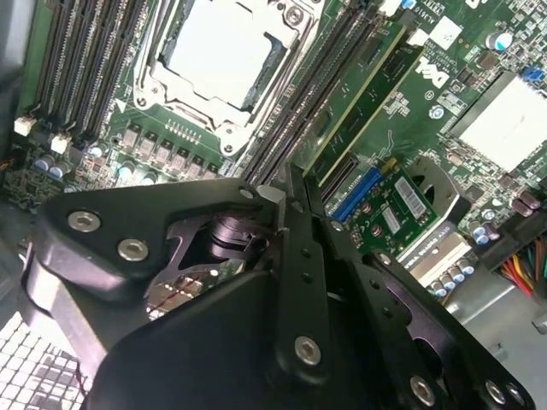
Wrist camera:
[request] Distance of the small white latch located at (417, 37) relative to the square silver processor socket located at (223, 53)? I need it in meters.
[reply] Approximately 0.094 meters.
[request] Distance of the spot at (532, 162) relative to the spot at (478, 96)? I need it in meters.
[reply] Approximately 0.063 meters.
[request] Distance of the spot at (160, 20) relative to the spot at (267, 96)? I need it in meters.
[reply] Approximately 0.065 meters.
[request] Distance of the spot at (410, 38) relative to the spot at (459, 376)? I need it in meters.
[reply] Approximately 0.143 meters.
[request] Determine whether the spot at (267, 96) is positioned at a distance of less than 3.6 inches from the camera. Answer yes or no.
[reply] No.
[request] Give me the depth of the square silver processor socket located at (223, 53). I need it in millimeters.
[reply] 173 millimeters.
